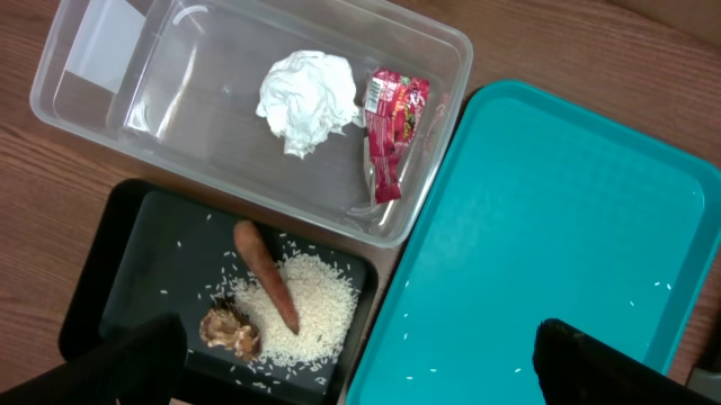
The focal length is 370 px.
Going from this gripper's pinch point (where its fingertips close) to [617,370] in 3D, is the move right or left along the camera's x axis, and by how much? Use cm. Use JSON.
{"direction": "right", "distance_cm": 4.8}

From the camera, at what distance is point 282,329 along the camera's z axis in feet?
1.245

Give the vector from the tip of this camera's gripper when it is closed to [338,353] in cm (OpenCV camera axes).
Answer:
(-2.4, 12.5, 29.0)

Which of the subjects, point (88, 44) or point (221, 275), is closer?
point (88, 44)

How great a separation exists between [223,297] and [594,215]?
0.409 meters

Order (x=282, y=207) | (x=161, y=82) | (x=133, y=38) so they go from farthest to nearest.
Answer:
(x=161, y=82), (x=133, y=38), (x=282, y=207)

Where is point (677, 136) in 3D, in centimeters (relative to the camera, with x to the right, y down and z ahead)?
(35.2, -7.5, 40.5)

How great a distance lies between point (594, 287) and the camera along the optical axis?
39.7 cm

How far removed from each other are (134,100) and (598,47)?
50.6 centimetres

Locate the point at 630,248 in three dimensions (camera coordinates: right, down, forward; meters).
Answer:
(0.295, 0.049, 0.399)

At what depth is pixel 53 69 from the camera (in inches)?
11.31

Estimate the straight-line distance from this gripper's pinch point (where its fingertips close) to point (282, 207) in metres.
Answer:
0.215

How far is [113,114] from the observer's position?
1.207 ft

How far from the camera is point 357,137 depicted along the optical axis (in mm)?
386

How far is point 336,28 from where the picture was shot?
0.374 m

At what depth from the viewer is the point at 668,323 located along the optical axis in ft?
1.292

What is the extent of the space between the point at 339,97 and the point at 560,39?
10.26 inches

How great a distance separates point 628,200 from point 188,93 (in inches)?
19.28

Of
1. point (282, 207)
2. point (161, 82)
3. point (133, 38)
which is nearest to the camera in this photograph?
point (282, 207)

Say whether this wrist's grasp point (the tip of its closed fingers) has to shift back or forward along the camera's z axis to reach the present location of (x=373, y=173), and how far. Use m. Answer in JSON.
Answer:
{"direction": "forward", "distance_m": 0.254}

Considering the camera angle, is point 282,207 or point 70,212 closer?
point 282,207

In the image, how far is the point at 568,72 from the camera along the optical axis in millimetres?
402

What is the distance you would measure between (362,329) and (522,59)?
1.119 ft

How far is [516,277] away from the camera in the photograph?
394mm

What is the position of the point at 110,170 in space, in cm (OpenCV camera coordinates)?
(-26.6, -3.5, 38.3)

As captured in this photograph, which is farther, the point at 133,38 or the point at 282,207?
the point at 133,38

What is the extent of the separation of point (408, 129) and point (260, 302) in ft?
0.769
